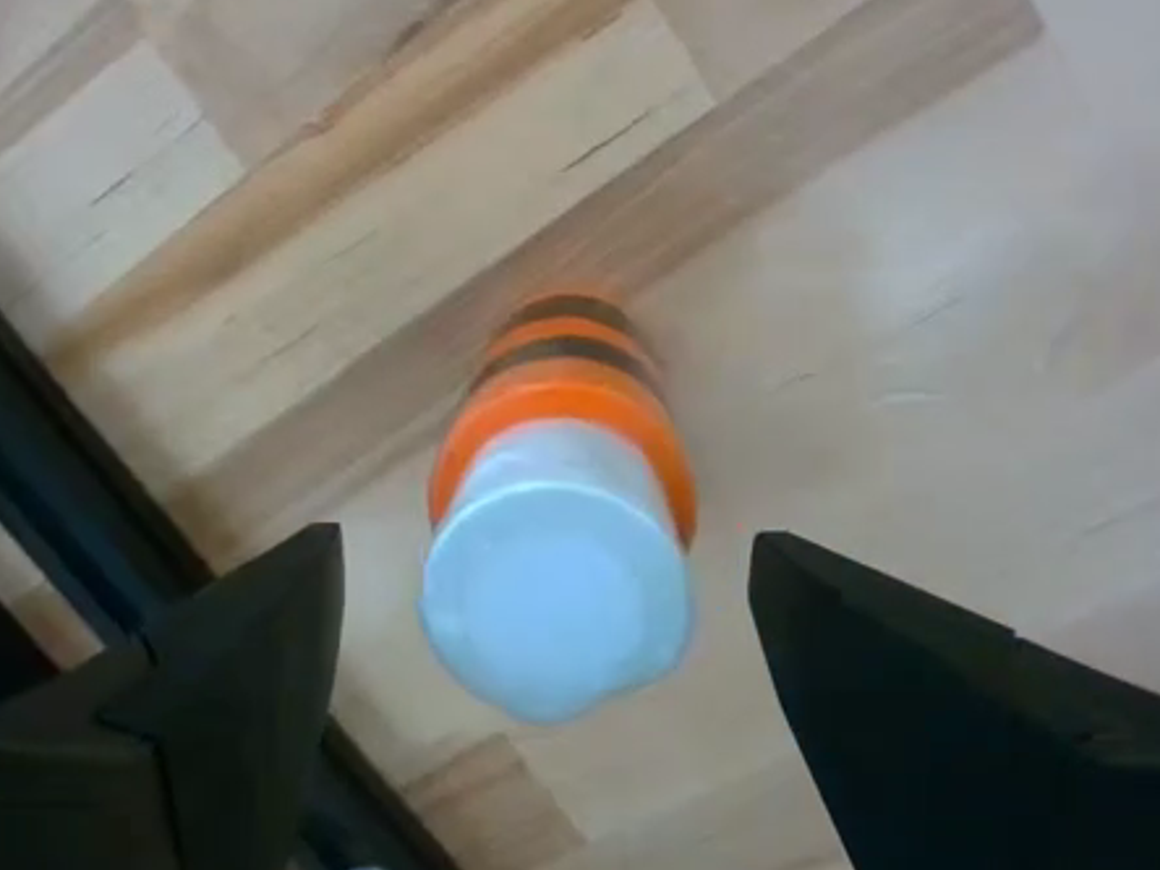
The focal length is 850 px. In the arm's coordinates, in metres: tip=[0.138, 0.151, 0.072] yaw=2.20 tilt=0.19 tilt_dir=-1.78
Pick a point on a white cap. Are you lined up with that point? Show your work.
White cap: at (555, 607)
Spot straight below the gripper: (550, 563)
Error right in the image ≈ 0.001 m
Error up in the image ≈ 0.006 m (as if seen from straight overhead; perspective puts the point's pixel below the landing spot)
Image right, in the arm's axes = (cos(yaw), sin(yaw)) = (cos(2.20), sin(2.20)) = (-0.589, 0.808)
Image up, in the arm's axes = (-sin(yaw), cos(yaw)) = (-0.808, -0.589)
Move = error right · image right + error up · image up = 0.001 · (-0.589, 0.808) + 0.006 · (-0.808, -0.589) = (-0.005, -0.003) m
Target = tip + move = (0.138, 0.151) + (-0.005, -0.003) = (0.133, 0.148) m
Length of the move = √((-0.005)² + (-0.003)²) = 0.006 m
Lined up (within 0.02 m)? 0.006 < 0.02, so yes
